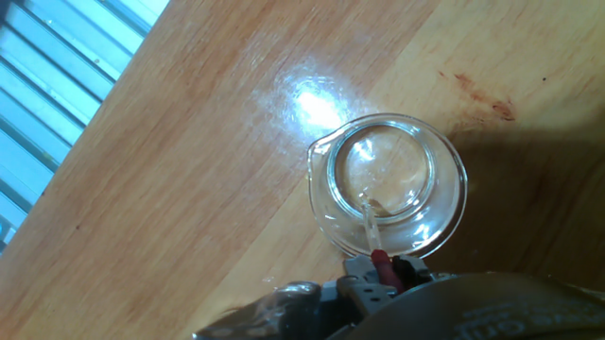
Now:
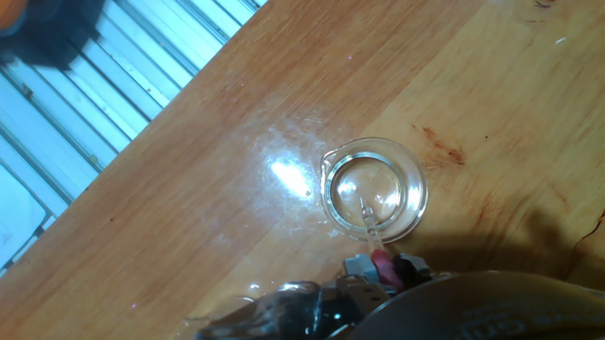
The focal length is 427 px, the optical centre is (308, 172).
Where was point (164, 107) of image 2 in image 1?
[115, 82]
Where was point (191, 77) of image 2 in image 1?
[142, 39]
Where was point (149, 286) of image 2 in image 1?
[133, 301]
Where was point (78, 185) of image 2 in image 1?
[34, 189]
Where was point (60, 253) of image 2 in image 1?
[29, 270]
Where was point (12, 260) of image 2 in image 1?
out of view
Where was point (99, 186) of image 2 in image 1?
[57, 189]
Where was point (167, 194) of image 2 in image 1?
[136, 191]
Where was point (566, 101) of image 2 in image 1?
out of view
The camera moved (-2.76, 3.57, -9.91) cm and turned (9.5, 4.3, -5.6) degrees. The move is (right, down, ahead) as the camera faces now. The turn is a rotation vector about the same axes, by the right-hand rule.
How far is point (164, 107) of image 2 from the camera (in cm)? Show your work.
Same point in image 1: (115, 82)
Lens distortion: small
With the camera's turn undone = (115, 82) rotated by (-9.5, -4.3, 5.6) degrees = (87, 132)
Disparity in x = 87 - 164 = -77 px
Pixels from centre = 87 - 308 = -221 px
Depth = (focal length * move right - pixels from centre * move ahead) / disparity = (427 * (-2.76) - (-221) * (-9.91)) / (-77) = (-1178.52 - 2190.11) / (-77) = -3368.63 / (-77) = 43.7 cm
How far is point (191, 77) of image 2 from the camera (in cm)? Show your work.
Same point in image 1: (142, 39)
Lens distortion: small
With the camera's turn undone = (142, 39) rotated by (-9.5, -4.3, 5.6) degrees = (122, 94)
Disparity in x = 122 - 191 = -69 px
Pixels from centre = 122 - 308 = -186 px
Depth = (focal length * move right - pixels from centre * move ahead) / disparity = (427 * (-2.76) - (-186) * (-9.91)) / (-69) = (-1178.52 - 1843.26) / (-69) = -3021.78 / (-69) = 43.8 cm
